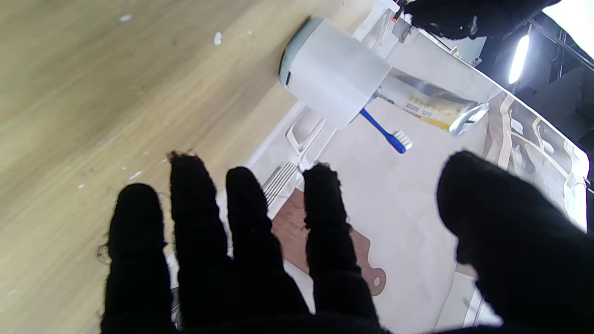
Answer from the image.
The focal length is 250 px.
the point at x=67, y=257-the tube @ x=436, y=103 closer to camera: point at x=67, y=257
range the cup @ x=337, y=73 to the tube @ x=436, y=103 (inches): 4.6
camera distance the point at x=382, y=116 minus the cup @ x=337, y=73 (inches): 21.6
